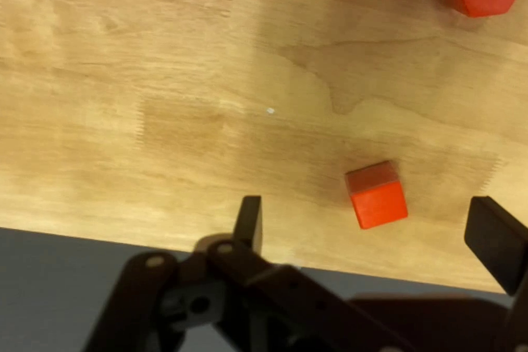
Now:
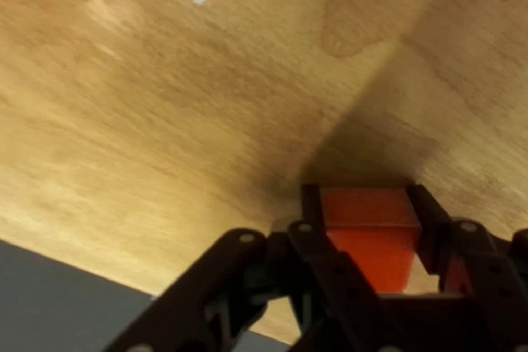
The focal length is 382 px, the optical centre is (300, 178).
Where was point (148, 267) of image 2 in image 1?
[275, 247]
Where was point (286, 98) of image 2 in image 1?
[324, 140]
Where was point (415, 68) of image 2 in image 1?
[383, 106]
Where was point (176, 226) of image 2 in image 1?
[285, 220]
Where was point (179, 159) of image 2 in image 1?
[278, 185]
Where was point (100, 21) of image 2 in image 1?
[229, 134]
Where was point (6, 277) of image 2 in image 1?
hidden
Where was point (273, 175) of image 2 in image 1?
[328, 179]
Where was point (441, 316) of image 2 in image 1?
on the gripper
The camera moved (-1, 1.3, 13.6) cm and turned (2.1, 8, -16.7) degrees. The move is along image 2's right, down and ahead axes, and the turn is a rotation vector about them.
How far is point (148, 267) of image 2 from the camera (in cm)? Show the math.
In image 1: (275, 247)
Lens distortion: small
Corrected for the turn = (275, 247) rotated by (-2.1, -8, 16.7) degrees = (199, 245)
Parallax in x = 199 - 148 = 51 px
Pixels from centre = 199 - 300 = -101 px
Depth = (focal length * move right - pixels from centre * move ahead) / parallax = (382 * (-1) - (-101) * 13.6) / 51 = (-382 - (-1373.6)) / 51 = 991.6 / 51 = 19.4 cm
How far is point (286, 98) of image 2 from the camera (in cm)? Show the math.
In image 1: (324, 140)
Lens distortion: small
Corrected for the turn = (324, 140) rotated by (-2.1, -8, 16.7) degrees = (279, 155)
Parallax in y = 155 - 98 = 57 px
Pixels from centre = 155 - 178 = -23 px
Depth = (focal length * move down - pixels from centre * move ahead) / parallax = (382 * 1.3 - (-23) * 13.6) / 57 = (496.6 - (-312.8)) / 57 = 809.4 / 57 = 14.2 cm
